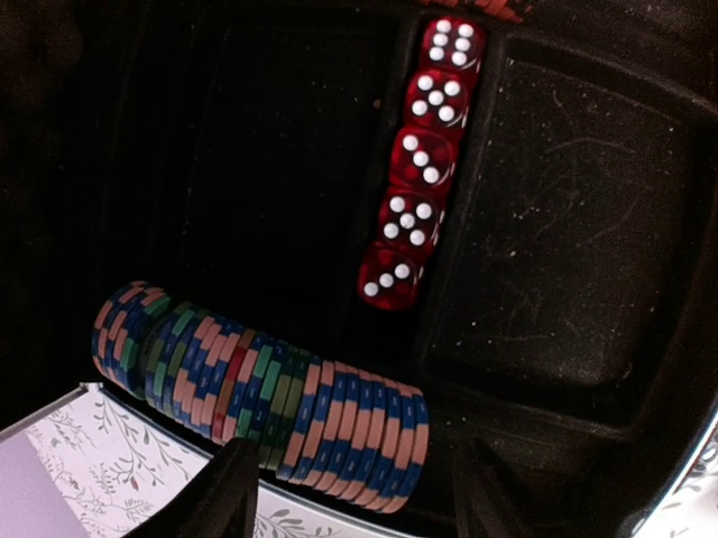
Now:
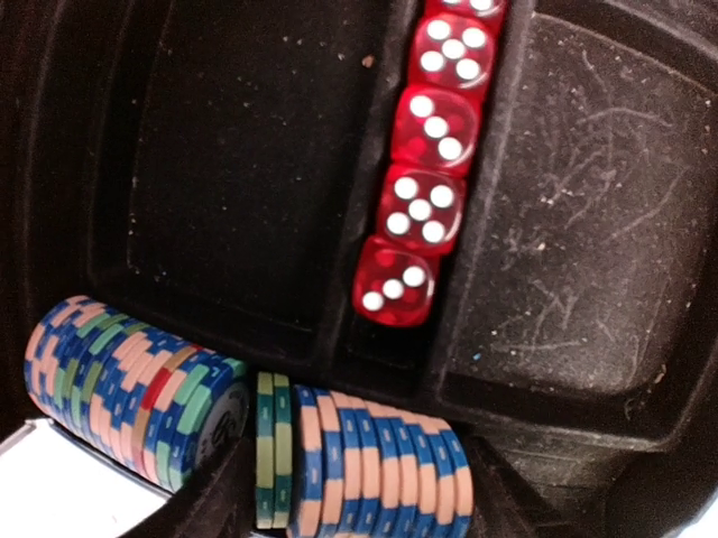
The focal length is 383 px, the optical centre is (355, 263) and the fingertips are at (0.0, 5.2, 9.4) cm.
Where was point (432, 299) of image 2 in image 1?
[417, 290]
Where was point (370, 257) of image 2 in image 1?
[371, 256]
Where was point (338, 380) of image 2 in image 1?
[342, 353]
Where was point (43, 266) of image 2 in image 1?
[113, 254]
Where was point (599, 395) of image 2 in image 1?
[568, 385]
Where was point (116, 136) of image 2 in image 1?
[176, 154]
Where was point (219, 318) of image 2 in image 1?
[253, 302]
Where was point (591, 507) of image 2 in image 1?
[567, 494]
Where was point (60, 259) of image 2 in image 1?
[127, 250]
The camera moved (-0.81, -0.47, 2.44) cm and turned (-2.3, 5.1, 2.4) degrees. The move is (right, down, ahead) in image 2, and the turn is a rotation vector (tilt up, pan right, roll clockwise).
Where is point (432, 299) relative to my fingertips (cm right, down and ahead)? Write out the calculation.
Match in image 1: (417, 290)
Lens distortion: small
With the camera's turn undone = (417, 290) rotated by (2.3, -5.1, -2.4) degrees = (383, 273)
Parallax in x = 383 - 432 = -49 px
Pixels from centre = 383 - 355 = 28 px
Depth = (focal length * move right - pixels from centre * move ahead) / parallax = (383 * (-0.81) - 28 * 2.44) / (-49) = (-310.23 - 68.32) / (-49) = -378.55 / (-49) = 7.7 cm
Right of the camera = (x - centre x) * depth / focal length = (432 - 355) * 7.7 / 383 = 1.5 cm
Down from the camera = (y - centre y) * depth / focal length = (299 - 263) * 7.7 / 383 = 0.7 cm
From the fingertips = (right, down, depth) - fingertips = (1.5, 0.7, 7.7) - (0.0, 5.2, 9.4) = (1.5, -4.5, -1.7) cm
Between the fingers? no
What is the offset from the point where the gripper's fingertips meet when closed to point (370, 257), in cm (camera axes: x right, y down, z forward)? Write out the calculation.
Match in image 1: (371, 256)
Lens distortion: small
With the camera's turn undone = (371, 256) rotated by (2.3, -5.1, -2.4) degrees = (336, 241)
Parallax in x = 336 - 370 = -34 px
Pixels from centre = 336 - 355 = -19 px
Depth = (focal length * move right - pixels from centre * move ahead) / parallax = (383 * (-0.81) - (-19) * 2.44) / (-34) = (-310.23 - (-46.36)) / (-34) = -263.87 / (-34) = 7.8 cm
Right of the camera = (x - centre x) * depth / focal length = (370 - 355) * 7.8 / 383 = 0.3 cm
Down from the camera = (y - centre y) * depth / focal length = (257 - 263) * 7.8 / 383 = -0.1 cm
From the fingertips = (right, down, depth) - fingertips = (0.3, -0.1, 7.8) - (0.0, 5.2, 9.4) = (0.3, -5.3, -1.6) cm
Between the fingers? no
